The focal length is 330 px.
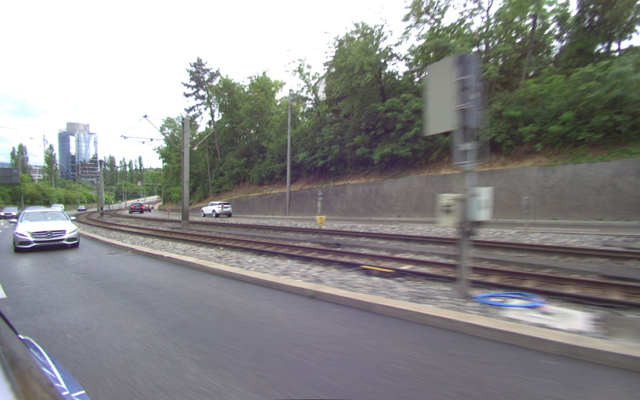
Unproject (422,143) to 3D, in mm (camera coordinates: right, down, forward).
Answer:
(7520, -3786, 23206)

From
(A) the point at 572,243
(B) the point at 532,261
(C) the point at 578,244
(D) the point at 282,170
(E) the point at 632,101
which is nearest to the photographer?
(B) the point at 532,261

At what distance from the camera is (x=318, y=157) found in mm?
30537

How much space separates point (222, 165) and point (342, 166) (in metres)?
23.4

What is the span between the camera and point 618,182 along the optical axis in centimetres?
1631

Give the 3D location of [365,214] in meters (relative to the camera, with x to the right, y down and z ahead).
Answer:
(3.97, 1.20, 25.89)

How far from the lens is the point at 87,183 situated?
65.8m

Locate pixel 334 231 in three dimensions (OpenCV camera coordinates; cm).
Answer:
(89, 144, 1525)

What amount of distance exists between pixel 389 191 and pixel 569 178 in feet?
34.9

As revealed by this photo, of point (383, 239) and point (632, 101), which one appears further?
point (632, 101)

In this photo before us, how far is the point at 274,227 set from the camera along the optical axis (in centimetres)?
1821

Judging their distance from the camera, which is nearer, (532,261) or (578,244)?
(532,261)

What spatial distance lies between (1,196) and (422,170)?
241 feet

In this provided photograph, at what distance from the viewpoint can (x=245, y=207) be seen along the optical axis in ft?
121

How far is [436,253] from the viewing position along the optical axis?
9.01 metres

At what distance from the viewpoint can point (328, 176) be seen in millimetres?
31339

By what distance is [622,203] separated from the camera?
16209 mm

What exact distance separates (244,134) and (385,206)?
24165 mm

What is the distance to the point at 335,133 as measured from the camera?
96.1 ft

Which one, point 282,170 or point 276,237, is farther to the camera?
point 282,170

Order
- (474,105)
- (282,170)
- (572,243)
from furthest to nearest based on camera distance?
(282,170) → (572,243) → (474,105)

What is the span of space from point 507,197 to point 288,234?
1359 cm

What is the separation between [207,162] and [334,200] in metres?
34.1
